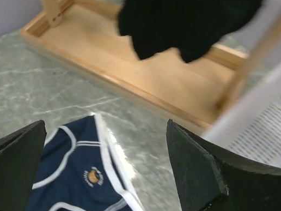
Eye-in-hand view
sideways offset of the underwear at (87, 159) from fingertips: 4.6 centimeters left
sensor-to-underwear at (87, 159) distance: 45.1 centimeters
